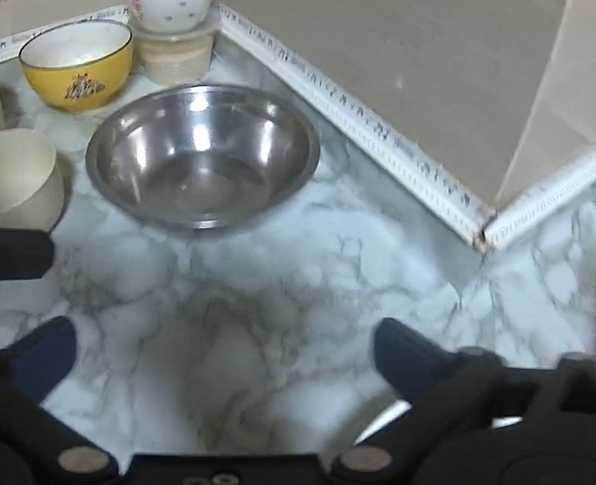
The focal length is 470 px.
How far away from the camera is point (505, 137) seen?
287 millimetres

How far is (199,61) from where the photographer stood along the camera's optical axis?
1.737 feet

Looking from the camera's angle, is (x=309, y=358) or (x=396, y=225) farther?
(x=396, y=225)

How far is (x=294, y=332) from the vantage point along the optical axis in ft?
1.081

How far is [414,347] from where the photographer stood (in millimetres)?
111

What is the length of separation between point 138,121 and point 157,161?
0.142ft

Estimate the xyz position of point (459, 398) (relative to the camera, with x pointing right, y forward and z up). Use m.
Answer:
(0.029, 0.078, -0.027)

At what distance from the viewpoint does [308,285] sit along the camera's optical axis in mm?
358

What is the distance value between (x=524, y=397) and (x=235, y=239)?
31.4 centimetres

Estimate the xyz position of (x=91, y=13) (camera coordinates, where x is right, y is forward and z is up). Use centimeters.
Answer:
(-25.2, 50.8, 28.5)

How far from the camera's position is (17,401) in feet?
0.214

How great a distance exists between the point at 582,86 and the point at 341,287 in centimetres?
23.4

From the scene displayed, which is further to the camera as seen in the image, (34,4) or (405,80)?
(34,4)

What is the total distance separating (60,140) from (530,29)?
0.441 m

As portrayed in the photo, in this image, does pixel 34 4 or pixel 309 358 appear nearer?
pixel 309 358

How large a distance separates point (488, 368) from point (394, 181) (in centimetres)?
30.4

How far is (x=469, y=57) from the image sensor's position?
28.4 cm

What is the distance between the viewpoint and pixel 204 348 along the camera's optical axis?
1.024 feet

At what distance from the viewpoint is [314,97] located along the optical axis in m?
0.434

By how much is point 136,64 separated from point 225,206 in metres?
0.285

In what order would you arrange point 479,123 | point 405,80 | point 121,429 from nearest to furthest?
point 121,429 < point 479,123 < point 405,80

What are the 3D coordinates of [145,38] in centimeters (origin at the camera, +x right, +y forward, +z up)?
(-16.5, 47.9, 22.6)

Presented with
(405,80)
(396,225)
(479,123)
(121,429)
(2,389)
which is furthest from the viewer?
(396,225)
